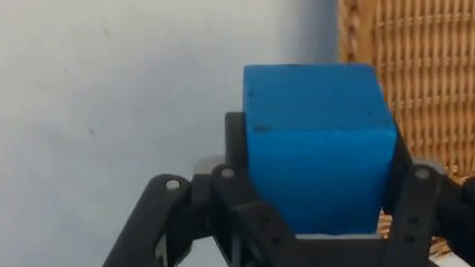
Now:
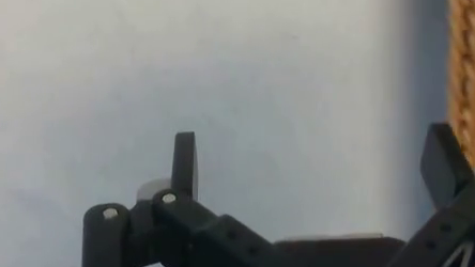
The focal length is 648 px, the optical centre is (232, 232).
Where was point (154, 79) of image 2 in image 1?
out of view
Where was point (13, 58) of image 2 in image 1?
out of view
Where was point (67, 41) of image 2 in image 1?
out of view
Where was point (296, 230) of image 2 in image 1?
[197, 159]
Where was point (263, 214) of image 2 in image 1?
[163, 139]
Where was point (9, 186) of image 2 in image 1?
out of view
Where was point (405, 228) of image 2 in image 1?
hidden
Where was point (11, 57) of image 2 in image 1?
out of view
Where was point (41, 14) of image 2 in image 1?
out of view
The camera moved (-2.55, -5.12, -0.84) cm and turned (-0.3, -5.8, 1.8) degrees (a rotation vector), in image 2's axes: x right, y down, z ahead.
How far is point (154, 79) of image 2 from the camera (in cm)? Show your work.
Same point in image 1: out of view, so can't triangulate
Estimated depth ~ 38.7 cm
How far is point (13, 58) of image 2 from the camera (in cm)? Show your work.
Same point in image 1: out of view, so can't triangulate
Estimated depth ~ 38.0 cm
